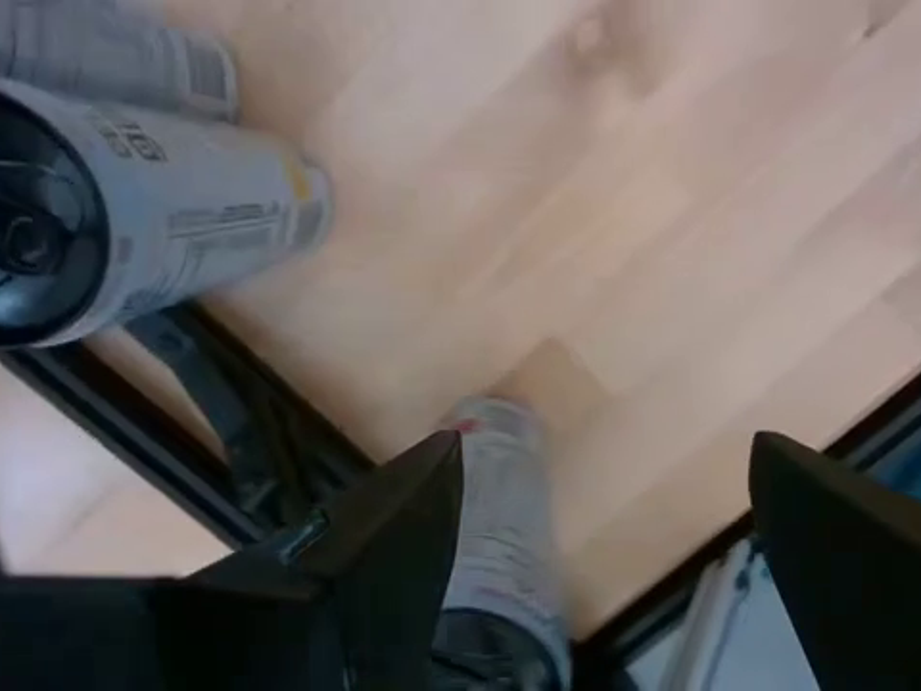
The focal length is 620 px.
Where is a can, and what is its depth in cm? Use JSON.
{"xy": [98, 210], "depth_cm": 12.7}
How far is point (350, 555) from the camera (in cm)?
6.3
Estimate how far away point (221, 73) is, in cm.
25.3
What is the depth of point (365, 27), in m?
0.265
